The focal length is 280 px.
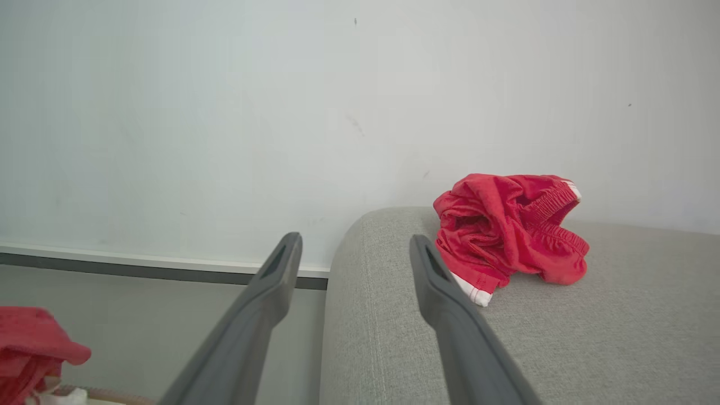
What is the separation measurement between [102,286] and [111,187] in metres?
0.264

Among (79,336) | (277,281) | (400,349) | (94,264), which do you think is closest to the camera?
(277,281)

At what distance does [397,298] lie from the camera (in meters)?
0.287

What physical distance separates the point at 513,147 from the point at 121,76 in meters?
0.741

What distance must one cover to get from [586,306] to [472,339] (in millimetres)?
286

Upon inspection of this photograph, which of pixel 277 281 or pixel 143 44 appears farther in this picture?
pixel 143 44

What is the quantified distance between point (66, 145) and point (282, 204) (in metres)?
0.433

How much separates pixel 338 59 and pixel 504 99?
311 millimetres

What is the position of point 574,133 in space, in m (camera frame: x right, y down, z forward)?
(0.434, -0.186, 0.540)

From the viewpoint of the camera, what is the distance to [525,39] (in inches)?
17.85

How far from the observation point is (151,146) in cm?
52.2

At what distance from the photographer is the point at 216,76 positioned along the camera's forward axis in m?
0.466

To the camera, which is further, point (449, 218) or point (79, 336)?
point (79, 336)

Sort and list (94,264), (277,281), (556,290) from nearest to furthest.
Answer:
(277,281) < (556,290) < (94,264)

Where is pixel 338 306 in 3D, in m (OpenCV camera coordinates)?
(-0.026, 0.101, 0.342)

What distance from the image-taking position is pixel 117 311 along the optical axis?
595 mm

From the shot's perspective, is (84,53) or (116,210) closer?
(84,53)

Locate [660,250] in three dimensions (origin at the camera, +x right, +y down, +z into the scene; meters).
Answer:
(0.430, 0.036, 0.370)

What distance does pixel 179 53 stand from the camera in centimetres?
44.5

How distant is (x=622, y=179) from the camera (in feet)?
1.952

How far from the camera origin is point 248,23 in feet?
1.409

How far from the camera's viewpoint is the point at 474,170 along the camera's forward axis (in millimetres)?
577

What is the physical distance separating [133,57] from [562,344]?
71.0cm
